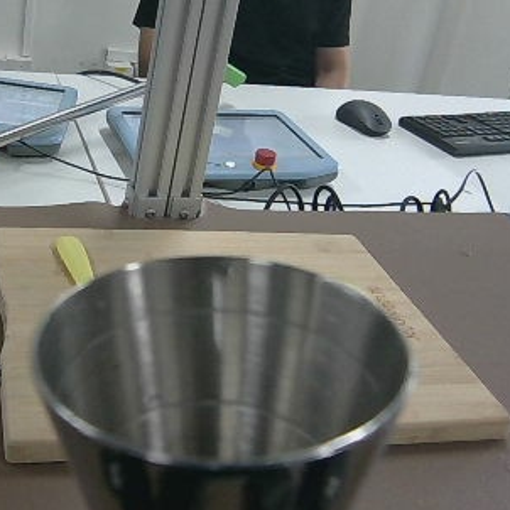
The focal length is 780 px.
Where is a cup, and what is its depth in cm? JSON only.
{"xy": [225, 402], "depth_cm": 15.0}
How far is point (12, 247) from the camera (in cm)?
61.6
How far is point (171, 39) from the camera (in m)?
0.651
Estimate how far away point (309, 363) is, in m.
0.142
